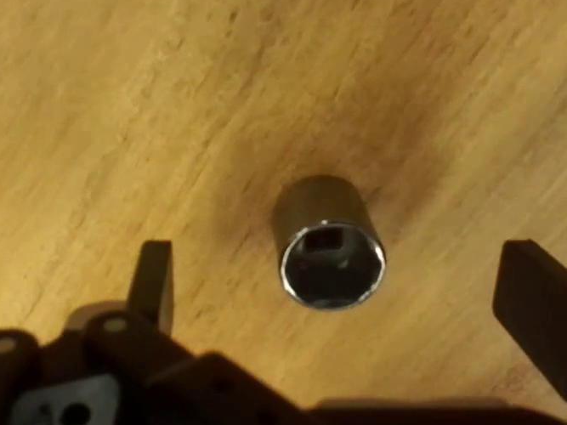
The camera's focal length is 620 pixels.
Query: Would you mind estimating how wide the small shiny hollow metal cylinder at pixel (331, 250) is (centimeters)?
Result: 2.5cm
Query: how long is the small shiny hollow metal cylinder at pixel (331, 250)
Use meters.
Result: 0.037m
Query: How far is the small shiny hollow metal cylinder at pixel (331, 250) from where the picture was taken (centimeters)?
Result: 16.3cm
